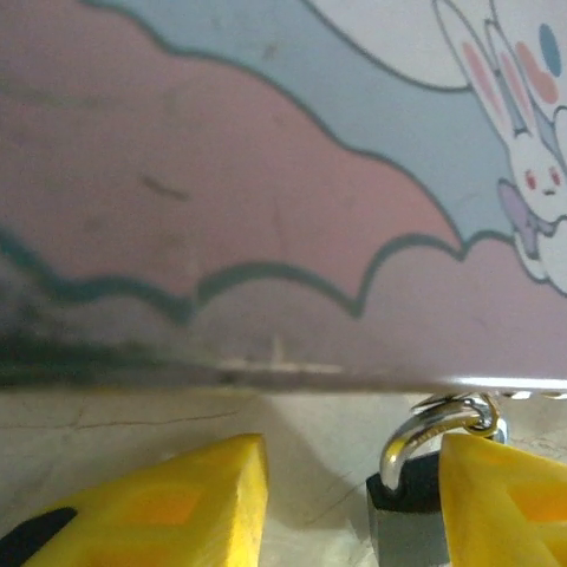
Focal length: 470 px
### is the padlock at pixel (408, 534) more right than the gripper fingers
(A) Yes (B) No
A

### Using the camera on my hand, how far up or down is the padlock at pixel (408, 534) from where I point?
down 18 mm

